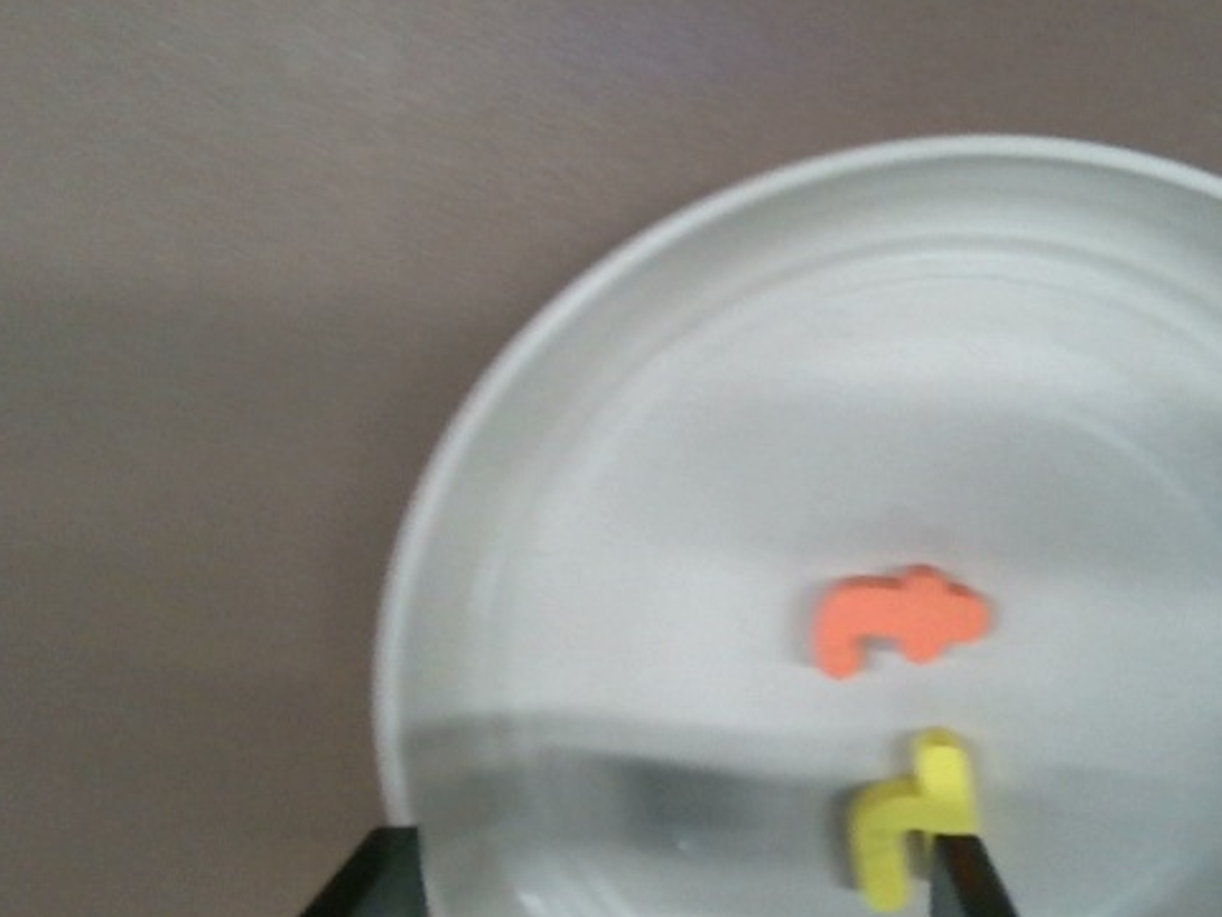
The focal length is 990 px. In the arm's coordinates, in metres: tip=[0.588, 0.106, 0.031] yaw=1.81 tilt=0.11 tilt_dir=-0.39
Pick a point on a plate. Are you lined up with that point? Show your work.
Plate: at (1080, 378)
Where the gripper would land: (702, 785)
Error right in the picture ≈ 0.067 m
Error up in the picture ≈ 0.079 m
Picture right, in the arm's axes = (cos(yaw), sin(yaw)) = (cos(1.81), sin(1.81)) = (-0.237, 0.972)
Picture up, in the arm's axes = (-sin(yaw), cos(yaw)) = (-0.972, -0.237)
Move = error right × picture right + error up × picture up = 0.067 × (-0.237, 0.972) + 0.079 × (-0.972, -0.237) = (-0.093, 0.046) m
New position = tip + move = (0.588, 0.106) + (-0.093, 0.046) = (0.495, 0.152) m
Distance to move = √((-0.093)² + 0.046²) = 0.104 m
Lined up (within 0.02 m)? 0.104 ≥ 0.02, so no
